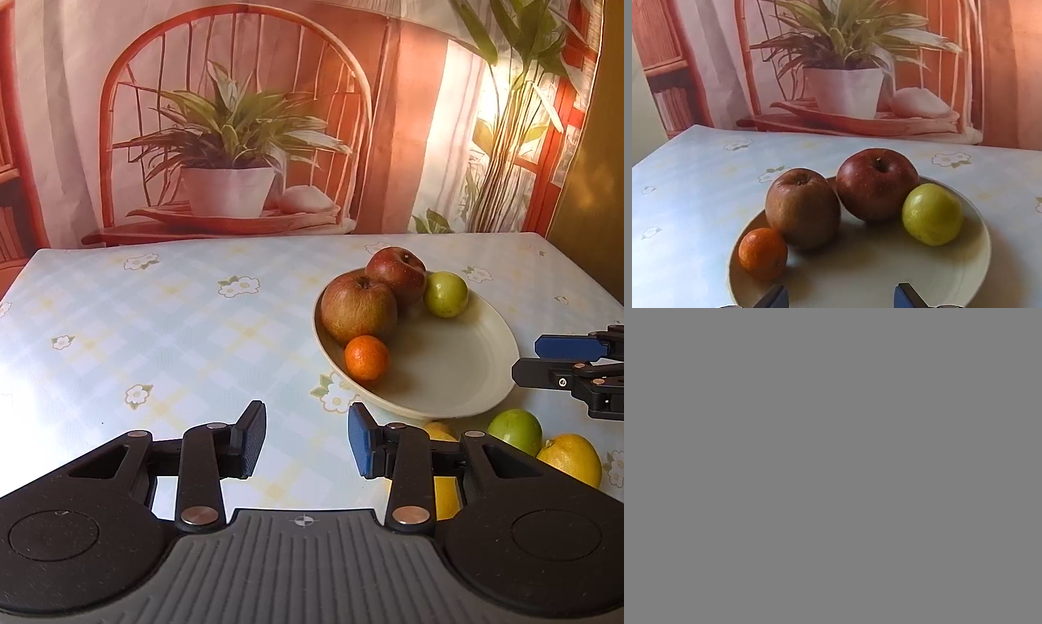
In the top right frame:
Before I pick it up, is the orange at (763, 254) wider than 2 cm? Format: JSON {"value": true}
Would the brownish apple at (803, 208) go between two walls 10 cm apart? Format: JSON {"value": true}
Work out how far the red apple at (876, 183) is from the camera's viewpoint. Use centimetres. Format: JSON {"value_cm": 28.1}
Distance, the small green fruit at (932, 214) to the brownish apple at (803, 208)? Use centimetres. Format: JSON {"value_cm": 9.5}
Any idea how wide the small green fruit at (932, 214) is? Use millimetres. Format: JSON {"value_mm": 47}
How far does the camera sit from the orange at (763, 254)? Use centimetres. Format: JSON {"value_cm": 25.8}
